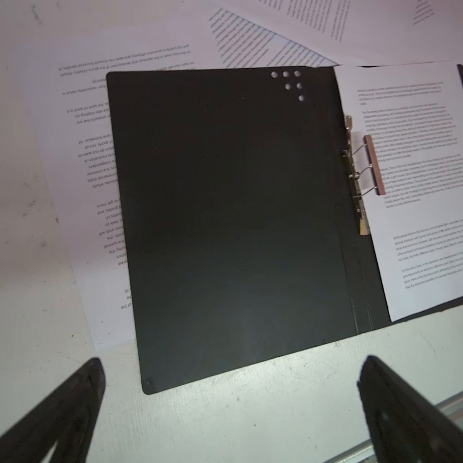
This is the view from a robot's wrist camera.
<question>Needed: the hand-frame displacement taking the fingertips to the metal spine clip.
[a] right 7 inches / up 1 inch / forward 9 inches
[b] left 7 inches / up 1 inch / forward 9 inches</question>
<answer>a</answer>
